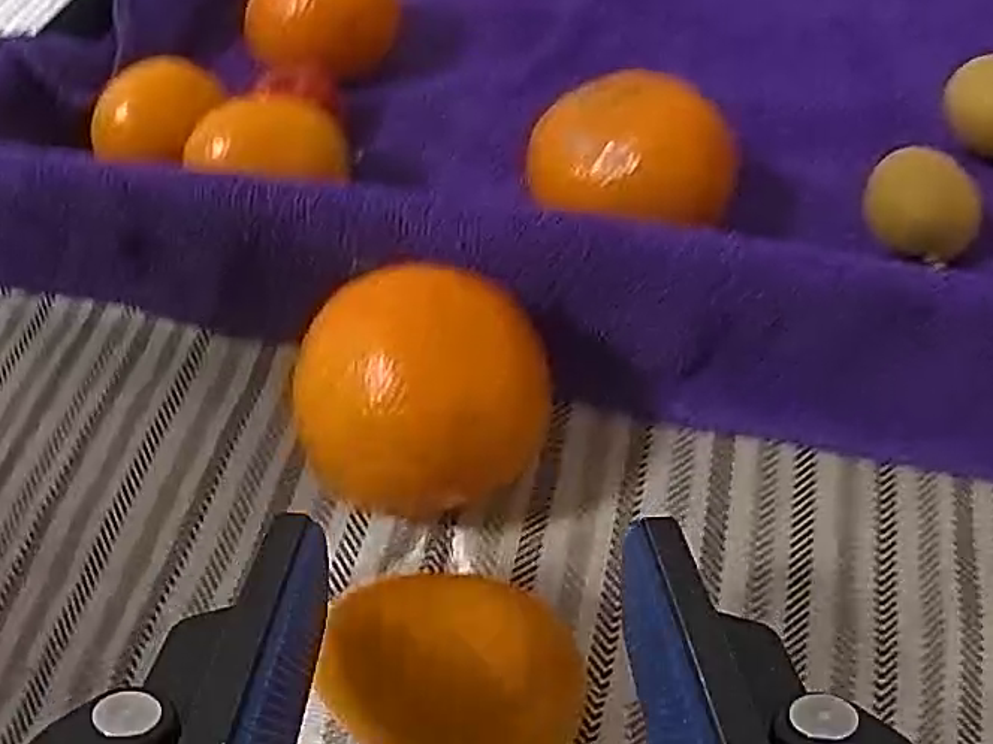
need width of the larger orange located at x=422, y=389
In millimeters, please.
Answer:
41 millimeters
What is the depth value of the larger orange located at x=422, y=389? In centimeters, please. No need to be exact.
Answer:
14 centimeters
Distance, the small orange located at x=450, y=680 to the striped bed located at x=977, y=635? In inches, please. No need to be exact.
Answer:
4 inches
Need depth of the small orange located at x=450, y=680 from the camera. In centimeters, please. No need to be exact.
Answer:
12 centimeters
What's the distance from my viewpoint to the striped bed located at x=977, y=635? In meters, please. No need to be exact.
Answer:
0.13 meters
